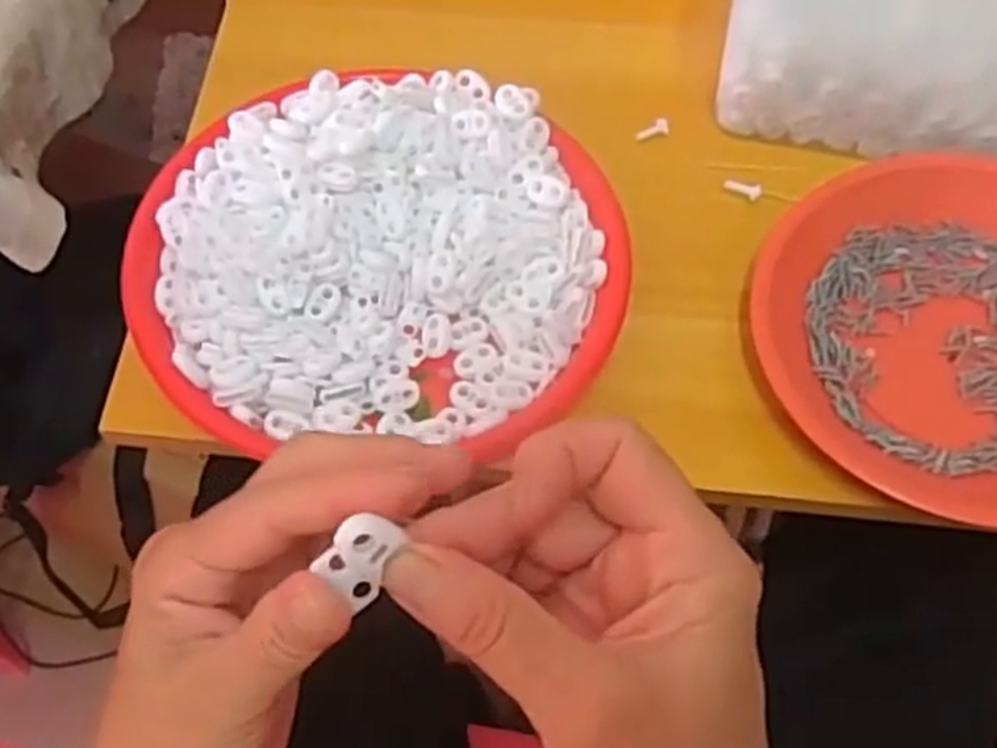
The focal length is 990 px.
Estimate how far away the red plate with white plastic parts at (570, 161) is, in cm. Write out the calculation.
Opposite edges: (121, 267), (633, 267)
Physical size: about 25.7 cm
Apparent size = 633 - 121 = 512 px
Distance = focal length * physical size / apparent size = 990 * 25.7 / 512 = 49.7 cm
